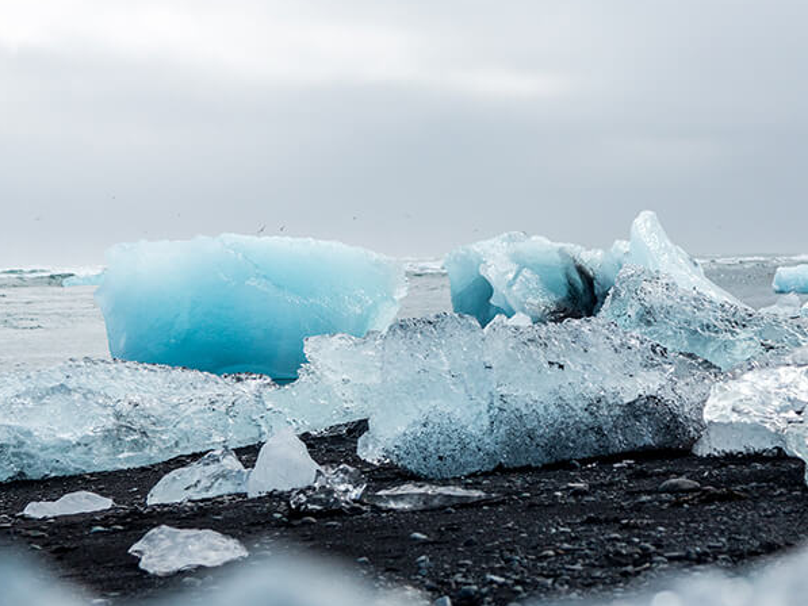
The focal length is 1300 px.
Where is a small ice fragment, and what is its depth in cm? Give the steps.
Location: (184, 551)
Endpoints: (130, 552), (244, 548)
Span in pixels = √((244 − 130)² + (552 − 548)²) = 114 px
Physical span ≈ 22.3 cm
Depth = focal length × physical span ÷ span in pixels = 1300 × 22.3 ÷ 114 = 254.3 cm
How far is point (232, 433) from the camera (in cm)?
403.1
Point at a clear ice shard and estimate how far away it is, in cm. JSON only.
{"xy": [54, 420], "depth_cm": 382.8}
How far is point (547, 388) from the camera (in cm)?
336.0
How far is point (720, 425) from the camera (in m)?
3.303
